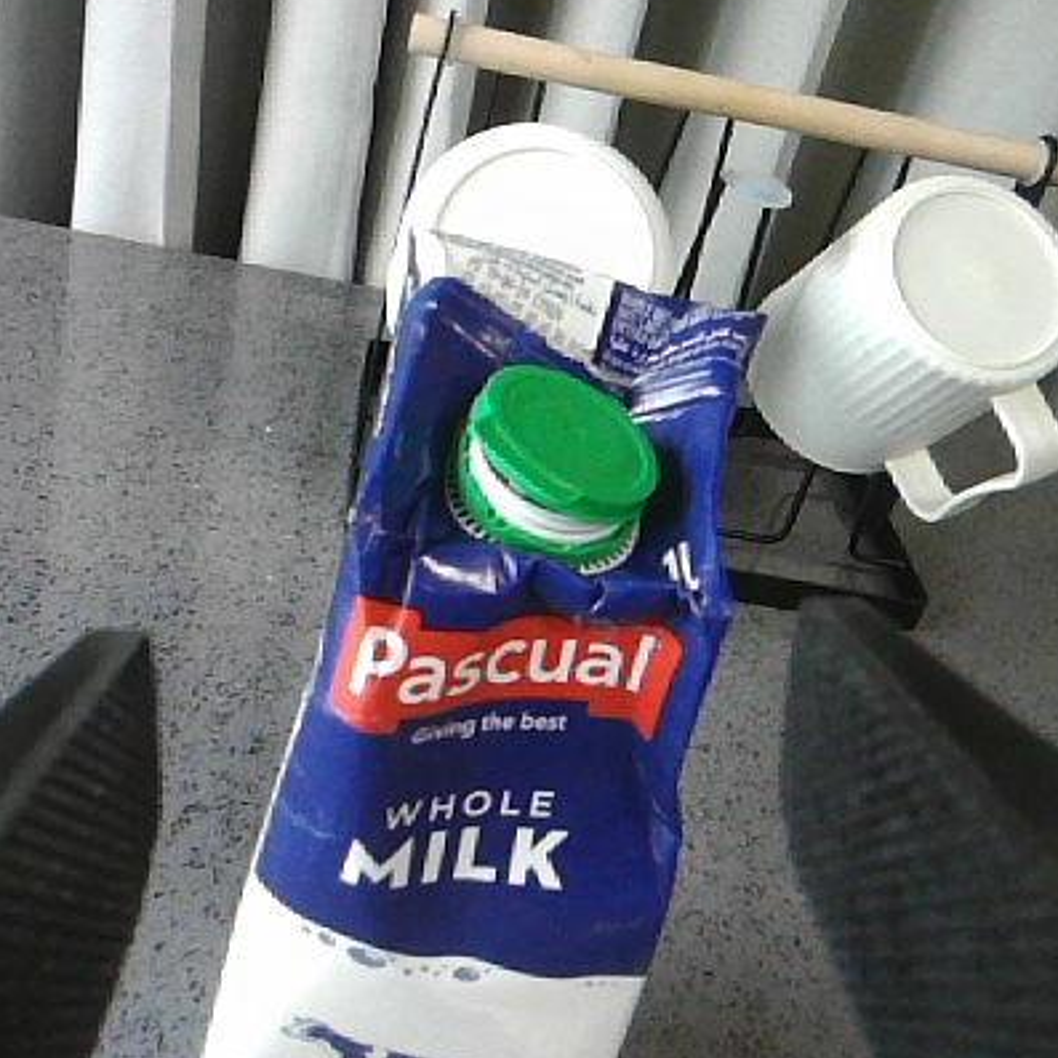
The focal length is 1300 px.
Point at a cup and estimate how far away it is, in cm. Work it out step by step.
Position in the image: (934, 318)
Edge pixels: (840, 240), (1036, 479)
Span in the image = √((1036 − 840)² + (479 − 240)²) = 309 px
True span ≈ 10.0 cm
Depth = focal length × true span ÷ span in the image = 1300 × 10.0 ÷ 309 = 42.1 cm
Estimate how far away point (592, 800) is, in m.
0.207
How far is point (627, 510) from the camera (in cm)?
19.1
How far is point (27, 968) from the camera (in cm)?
8.3
